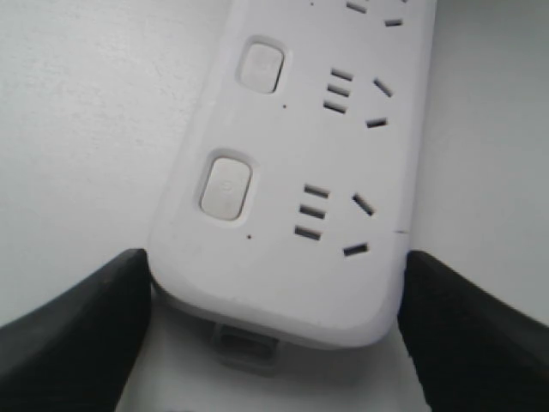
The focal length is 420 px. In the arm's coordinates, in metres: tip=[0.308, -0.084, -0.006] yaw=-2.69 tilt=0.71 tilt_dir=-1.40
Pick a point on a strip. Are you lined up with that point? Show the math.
Strip: at (283, 266)
Going straight down, the gripper lands at: (278, 299)
Gap right in the image ≈ -0.005 m
Gap up in the image ≈ 0.007 m
Image right, in the arm's axes = (cos(yaw), sin(yaw)) = (cos(-2.69), sin(-2.69)) = (-0.900, -0.436)
Image up, in the arm's axes = (-sin(yaw), cos(yaw)) = (0.436, -0.900)
Move = gap right · image right + gap up · image up = -0.005 · (-0.900, -0.436) + 0.007 · (0.436, -0.900) = (0.008, -0.004) m
New position = tip + move = (0.308, -0.084) + (0.008, -0.004) = (0.316, -0.088) m
Distance to move = √(0.008² + (-0.004)²) = 0.009 m
Lined up (within 0.02 m)? 0.009 < 0.02, so yes
